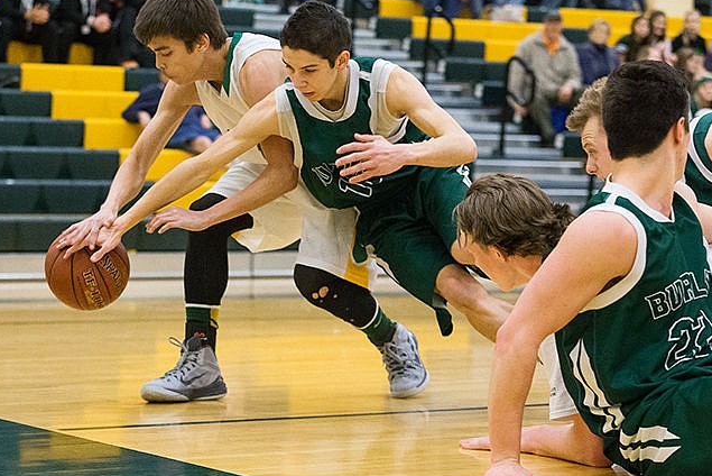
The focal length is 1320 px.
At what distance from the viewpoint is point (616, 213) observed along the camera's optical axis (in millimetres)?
2592

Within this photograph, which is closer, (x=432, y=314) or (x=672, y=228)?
(x=672, y=228)

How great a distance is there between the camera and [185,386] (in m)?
3.96

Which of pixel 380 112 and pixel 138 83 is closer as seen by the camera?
pixel 380 112

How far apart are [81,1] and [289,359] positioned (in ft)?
17.4

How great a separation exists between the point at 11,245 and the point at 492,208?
5.71 meters

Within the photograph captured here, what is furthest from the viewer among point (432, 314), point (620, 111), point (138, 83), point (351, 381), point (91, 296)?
point (138, 83)

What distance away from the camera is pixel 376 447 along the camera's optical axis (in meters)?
3.29

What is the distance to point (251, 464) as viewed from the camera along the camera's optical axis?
9.92ft

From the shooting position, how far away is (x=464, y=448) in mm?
3285

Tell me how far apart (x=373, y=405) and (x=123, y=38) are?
246 inches

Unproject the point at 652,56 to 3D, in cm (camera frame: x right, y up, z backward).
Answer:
(228, 139, -1017)

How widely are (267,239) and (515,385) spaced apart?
70.5 inches

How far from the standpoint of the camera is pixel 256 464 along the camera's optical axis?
3.03m

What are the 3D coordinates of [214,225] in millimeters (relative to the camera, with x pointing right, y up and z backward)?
(-428, 39, -3986)

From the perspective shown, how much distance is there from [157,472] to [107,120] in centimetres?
642

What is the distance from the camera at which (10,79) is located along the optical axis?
9.15 m

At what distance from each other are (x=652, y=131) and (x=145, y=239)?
596 centimetres

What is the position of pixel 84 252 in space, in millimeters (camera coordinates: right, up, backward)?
(-783, -40, -3794)

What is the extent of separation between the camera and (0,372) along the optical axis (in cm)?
455

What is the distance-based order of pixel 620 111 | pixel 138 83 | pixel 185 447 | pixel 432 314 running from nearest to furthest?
1. pixel 620 111
2. pixel 185 447
3. pixel 432 314
4. pixel 138 83

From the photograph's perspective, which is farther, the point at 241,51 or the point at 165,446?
the point at 241,51

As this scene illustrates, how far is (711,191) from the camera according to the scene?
10.6ft
